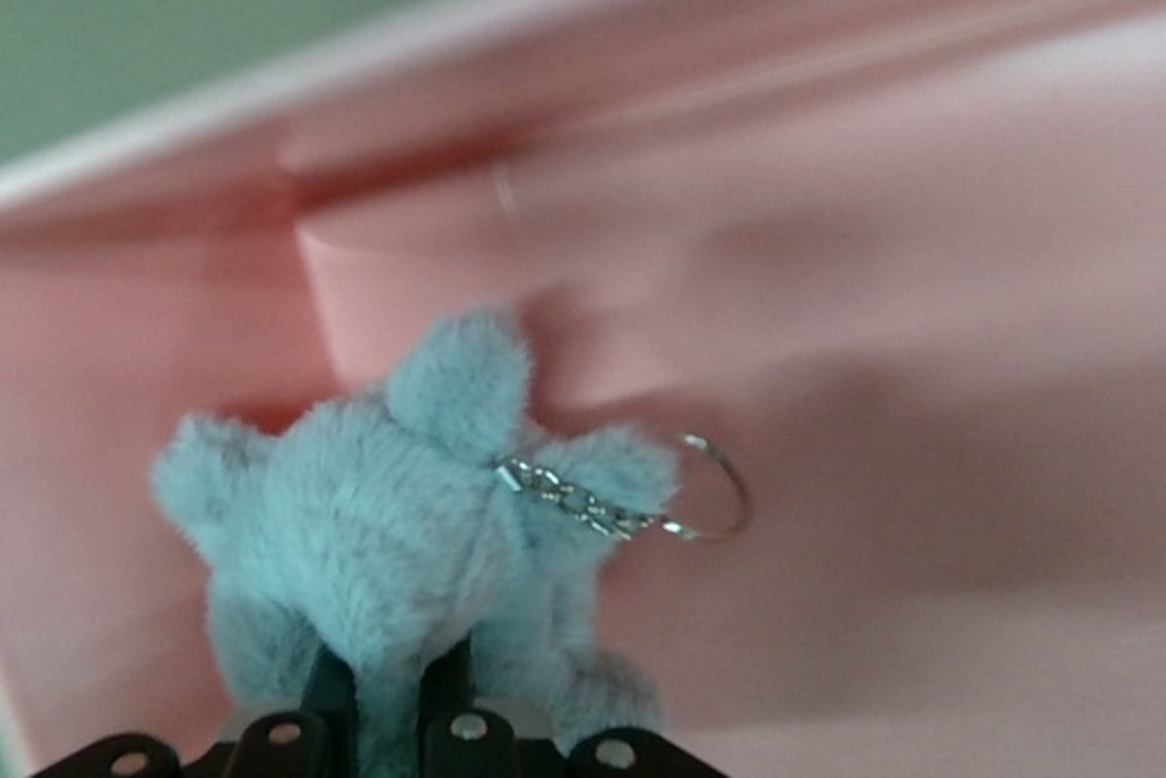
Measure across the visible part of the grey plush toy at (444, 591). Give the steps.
Actual size: about 8.2 cm
Edges: (222, 675), (662, 509)
Size in the image = sqrt((662 - 222)^2 + (675 - 509)^2) = 470 px
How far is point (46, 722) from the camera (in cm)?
15.4
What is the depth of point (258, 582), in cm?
14.4
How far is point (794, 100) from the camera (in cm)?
15.2
